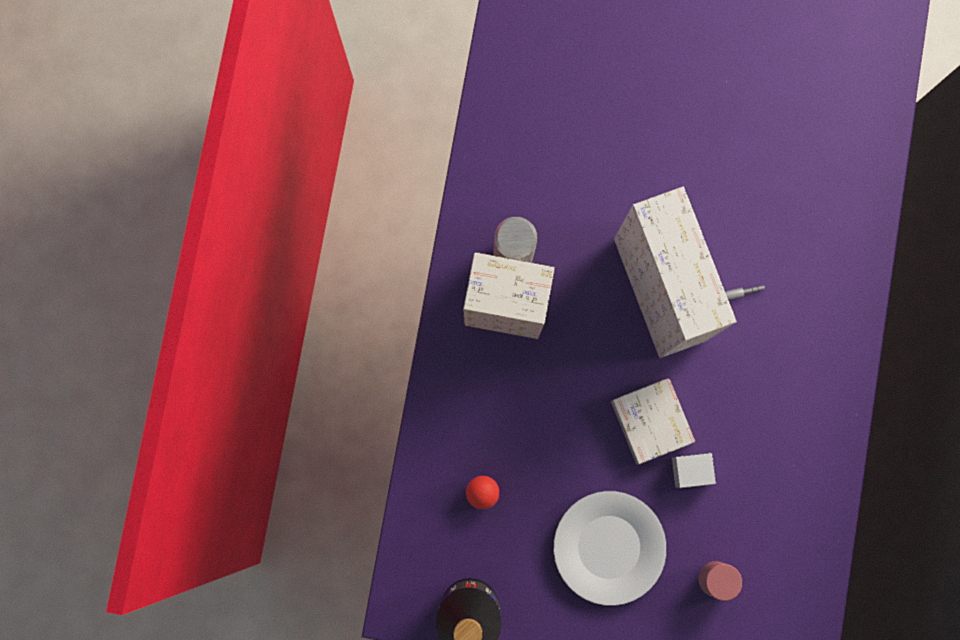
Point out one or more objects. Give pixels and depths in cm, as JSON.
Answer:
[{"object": "block", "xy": [693, 470], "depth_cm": 168.1}, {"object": "ball", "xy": [482, 492], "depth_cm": 167.3}]

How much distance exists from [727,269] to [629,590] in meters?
0.442

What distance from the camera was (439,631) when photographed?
1.504m

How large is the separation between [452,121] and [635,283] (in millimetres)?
1081

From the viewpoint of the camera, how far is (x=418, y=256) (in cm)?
266.5

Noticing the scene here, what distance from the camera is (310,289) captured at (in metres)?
2.615

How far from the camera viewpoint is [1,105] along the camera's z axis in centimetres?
270.2

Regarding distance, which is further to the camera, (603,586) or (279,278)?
(279,278)

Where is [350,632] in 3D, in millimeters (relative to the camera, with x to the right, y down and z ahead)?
(-254, 613, 2574)

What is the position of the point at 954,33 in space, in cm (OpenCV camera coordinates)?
(98.5, -59.5, 272.4)

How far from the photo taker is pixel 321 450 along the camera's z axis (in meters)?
2.617

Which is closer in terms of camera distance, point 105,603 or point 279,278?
point 279,278

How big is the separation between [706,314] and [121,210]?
5.045 ft

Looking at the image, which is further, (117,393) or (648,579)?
(117,393)

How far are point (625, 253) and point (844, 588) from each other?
1.702ft

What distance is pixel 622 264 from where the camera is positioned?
5.749 ft

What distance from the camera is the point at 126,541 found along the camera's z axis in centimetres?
159.5

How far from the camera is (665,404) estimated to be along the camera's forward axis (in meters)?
1.702
